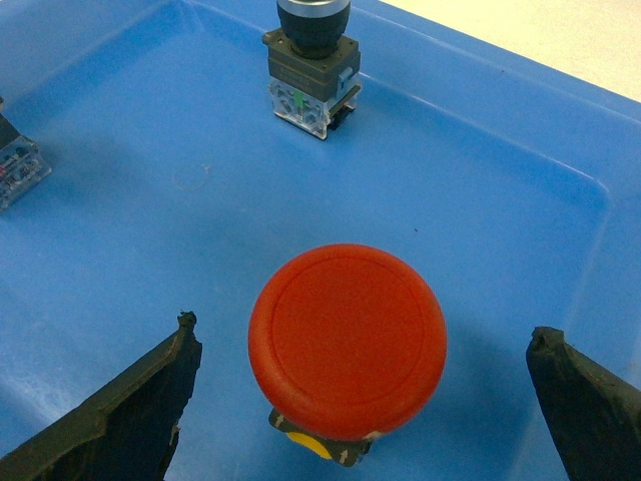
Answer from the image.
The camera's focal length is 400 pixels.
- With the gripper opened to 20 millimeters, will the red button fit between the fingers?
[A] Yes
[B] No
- B
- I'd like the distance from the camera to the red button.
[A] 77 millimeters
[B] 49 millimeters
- A
